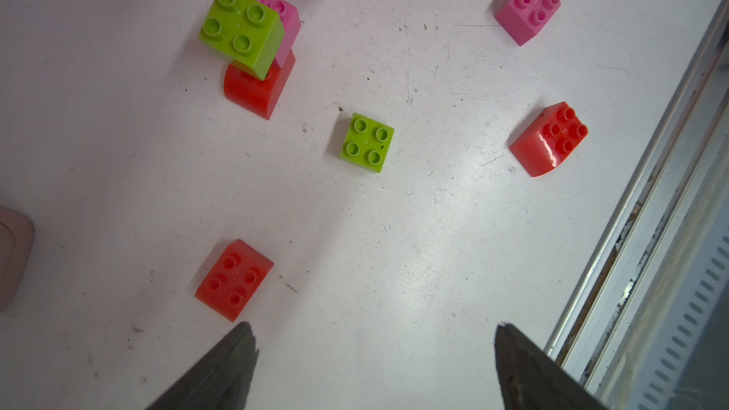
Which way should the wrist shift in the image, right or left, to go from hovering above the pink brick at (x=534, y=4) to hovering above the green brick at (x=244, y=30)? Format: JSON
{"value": "left"}
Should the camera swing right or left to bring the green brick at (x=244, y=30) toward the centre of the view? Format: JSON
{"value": "left"}
